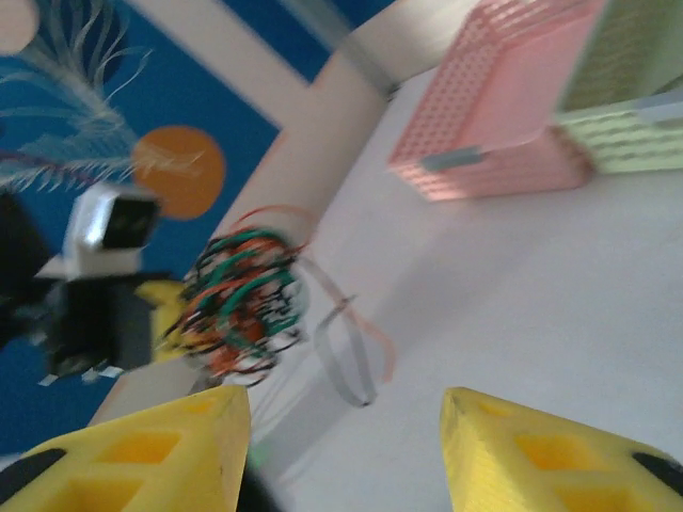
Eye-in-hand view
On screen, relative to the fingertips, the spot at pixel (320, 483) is lower.
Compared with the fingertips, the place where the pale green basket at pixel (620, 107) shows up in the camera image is higher.
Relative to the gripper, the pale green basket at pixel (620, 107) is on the right.
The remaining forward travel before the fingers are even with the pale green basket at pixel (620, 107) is 9.0 in.
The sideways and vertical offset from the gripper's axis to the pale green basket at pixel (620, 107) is 7.4 in right and 1.4 in up.
